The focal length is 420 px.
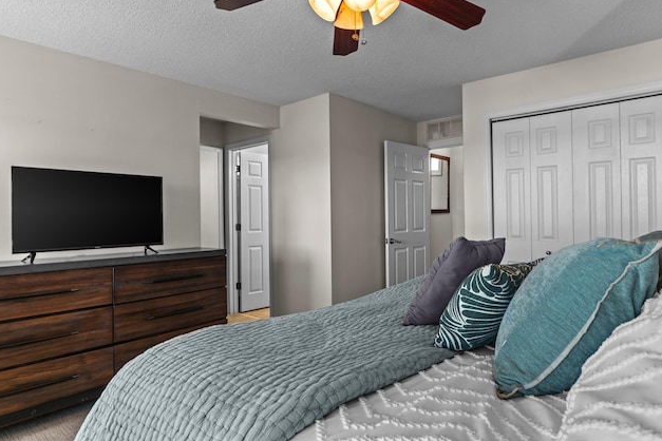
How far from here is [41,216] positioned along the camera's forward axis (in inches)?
108

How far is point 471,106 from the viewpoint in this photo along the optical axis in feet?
13.1

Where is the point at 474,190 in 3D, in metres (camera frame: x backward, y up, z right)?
(-4.03, 0.29, 1.39)

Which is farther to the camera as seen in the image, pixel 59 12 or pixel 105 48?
pixel 105 48

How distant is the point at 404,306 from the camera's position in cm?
185

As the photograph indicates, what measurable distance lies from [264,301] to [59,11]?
3988 millimetres

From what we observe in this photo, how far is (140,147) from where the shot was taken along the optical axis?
3521 millimetres

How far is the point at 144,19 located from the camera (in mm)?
2636

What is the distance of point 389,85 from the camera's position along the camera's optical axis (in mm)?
4017

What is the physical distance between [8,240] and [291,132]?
275cm

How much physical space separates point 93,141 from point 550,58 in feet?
12.2

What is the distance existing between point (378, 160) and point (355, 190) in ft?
1.80

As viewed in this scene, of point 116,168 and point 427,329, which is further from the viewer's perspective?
point 116,168

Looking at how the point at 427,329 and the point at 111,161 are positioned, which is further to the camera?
the point at 111,161

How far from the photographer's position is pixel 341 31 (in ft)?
7.01

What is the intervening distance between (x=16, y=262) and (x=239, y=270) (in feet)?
9.22

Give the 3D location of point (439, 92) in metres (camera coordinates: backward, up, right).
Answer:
(-4.25, 1.31, 1.11)

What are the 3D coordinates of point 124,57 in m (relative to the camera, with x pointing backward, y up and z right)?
(-3.23, 1.27, -1.61)

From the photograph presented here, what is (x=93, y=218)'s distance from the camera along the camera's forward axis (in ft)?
9.74

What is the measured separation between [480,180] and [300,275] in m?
2.11

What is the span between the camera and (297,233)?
4586 mm

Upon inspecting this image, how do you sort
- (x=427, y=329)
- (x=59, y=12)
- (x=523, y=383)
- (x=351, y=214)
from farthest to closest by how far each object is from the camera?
(x=351, y=214) → (x=59, y=12) → (x=427, y=329) → (x=523, y=383)

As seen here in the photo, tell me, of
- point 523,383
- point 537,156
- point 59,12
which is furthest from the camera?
point 537,156
